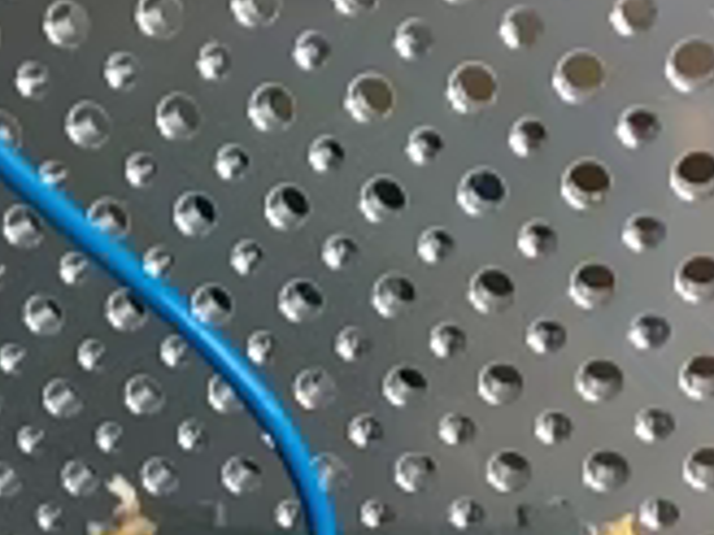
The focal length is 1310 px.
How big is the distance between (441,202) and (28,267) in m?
0.093

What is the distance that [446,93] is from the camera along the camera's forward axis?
0.835ft

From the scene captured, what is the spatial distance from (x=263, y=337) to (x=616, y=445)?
0.255ft

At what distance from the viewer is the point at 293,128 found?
10.37 inches

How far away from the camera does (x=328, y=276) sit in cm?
27.1

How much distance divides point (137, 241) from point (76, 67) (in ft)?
0.122

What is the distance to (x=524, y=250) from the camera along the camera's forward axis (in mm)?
260

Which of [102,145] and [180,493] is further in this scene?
[180,493]

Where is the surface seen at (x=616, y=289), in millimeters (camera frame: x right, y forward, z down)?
(51, 258, 4)

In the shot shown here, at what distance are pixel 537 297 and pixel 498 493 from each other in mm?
45

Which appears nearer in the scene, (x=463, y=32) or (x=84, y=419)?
(x=463, y=32)

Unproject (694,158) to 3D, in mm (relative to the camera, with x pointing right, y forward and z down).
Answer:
(64, 251, -20)

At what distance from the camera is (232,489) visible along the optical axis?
11.50 inches

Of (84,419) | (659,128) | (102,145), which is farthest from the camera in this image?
(84,419)

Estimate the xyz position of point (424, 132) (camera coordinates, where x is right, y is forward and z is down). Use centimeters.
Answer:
(1.3, 25.8, -2.6)

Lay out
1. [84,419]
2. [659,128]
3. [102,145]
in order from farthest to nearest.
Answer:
1. [84,419]
2. [102,145]
3. [659,128]

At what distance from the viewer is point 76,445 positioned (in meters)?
0.298

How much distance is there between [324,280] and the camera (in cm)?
27.1

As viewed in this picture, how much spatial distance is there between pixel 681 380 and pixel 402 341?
5.7 cm

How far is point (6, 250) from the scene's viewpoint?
287 millimetres

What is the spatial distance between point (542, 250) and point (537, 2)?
0.047 metres

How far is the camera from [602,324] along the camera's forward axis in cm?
26.0

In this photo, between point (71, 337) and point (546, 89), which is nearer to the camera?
point (546, 89)
